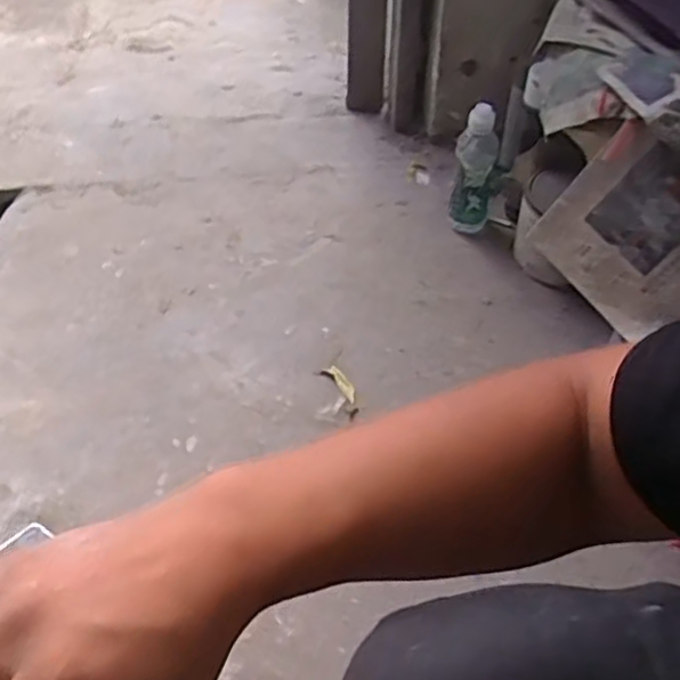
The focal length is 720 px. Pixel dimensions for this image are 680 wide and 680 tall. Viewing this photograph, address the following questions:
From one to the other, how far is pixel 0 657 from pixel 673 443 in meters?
0.26

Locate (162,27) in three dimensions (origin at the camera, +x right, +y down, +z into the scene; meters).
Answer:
(-0.562, -0.988, 2.265)

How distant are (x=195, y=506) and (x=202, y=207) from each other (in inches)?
43.79

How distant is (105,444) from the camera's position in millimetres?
997

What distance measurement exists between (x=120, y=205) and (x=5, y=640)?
4.012 ft

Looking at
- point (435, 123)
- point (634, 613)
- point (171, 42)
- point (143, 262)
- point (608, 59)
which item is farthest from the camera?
point (171, 42)

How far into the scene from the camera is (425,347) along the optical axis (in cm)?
110.0

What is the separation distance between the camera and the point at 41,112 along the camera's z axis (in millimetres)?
1617

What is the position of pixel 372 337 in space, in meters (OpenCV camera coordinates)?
(0.051, -0.004, 1.124)

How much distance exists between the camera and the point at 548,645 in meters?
0.49

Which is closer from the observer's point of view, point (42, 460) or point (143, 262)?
point (42, 460)

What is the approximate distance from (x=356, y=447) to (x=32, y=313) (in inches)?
39.38

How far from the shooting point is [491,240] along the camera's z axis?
49.58 inches

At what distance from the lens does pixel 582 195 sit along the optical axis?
96.3cm

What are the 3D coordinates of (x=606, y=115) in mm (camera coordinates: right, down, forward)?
(345, -290, 926)

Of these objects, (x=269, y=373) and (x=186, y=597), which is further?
(x=269, y=373)

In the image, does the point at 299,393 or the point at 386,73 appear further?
the point at 386,73

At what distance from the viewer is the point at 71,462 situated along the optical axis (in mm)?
981

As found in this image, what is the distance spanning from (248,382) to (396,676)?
1.951 feet

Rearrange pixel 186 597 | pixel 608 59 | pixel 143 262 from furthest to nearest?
pixel 143 262
pixel 608 59
pixel 186 597

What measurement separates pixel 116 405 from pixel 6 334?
0.26m

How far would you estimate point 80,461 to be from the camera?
98.3 centimetres

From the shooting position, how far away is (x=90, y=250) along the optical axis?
124.8 cm
